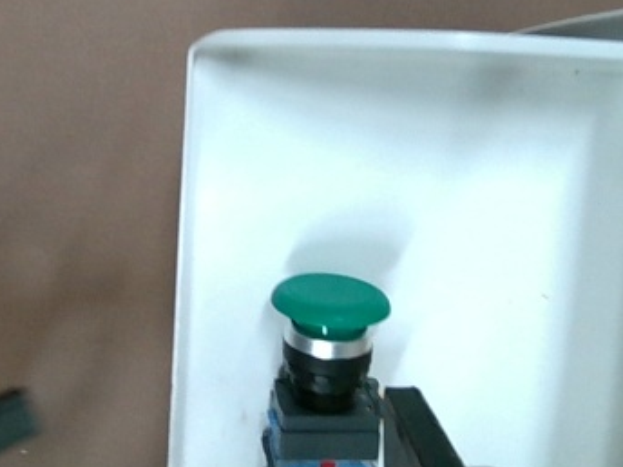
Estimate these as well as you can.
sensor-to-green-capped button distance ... 22.0 cm
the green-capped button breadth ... 3.7 cm
